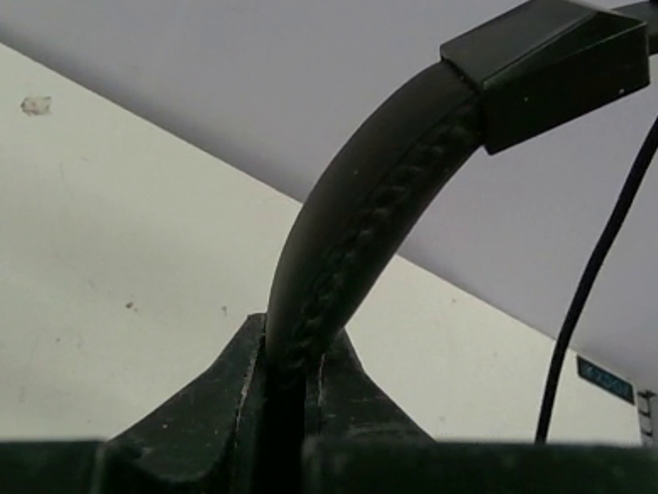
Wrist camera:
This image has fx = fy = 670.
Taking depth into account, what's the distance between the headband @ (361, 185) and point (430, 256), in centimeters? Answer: 71.0 centimeters
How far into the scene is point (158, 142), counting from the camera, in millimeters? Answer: 690 millimeters
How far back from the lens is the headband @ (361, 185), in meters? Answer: 0.105 meters
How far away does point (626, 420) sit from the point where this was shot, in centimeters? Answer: 87.1 centimeters
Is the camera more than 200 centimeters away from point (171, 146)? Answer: No
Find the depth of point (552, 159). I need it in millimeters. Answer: 662 millimeters
